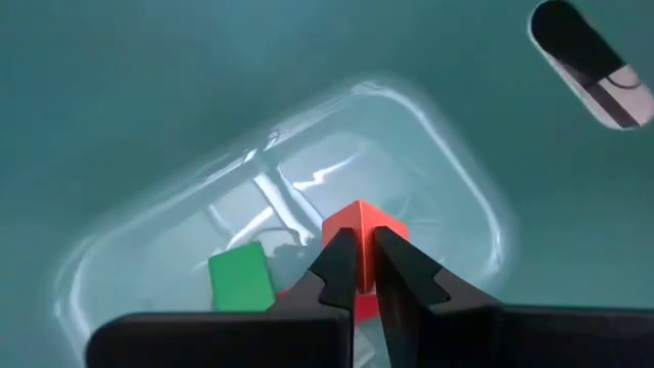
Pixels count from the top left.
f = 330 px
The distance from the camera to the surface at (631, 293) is 13cm.
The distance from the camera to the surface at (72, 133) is 12cm.
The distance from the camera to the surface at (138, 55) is 11cm.
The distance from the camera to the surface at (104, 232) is 18cm.
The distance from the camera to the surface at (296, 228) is 19cm.
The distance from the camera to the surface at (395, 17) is 16cm.
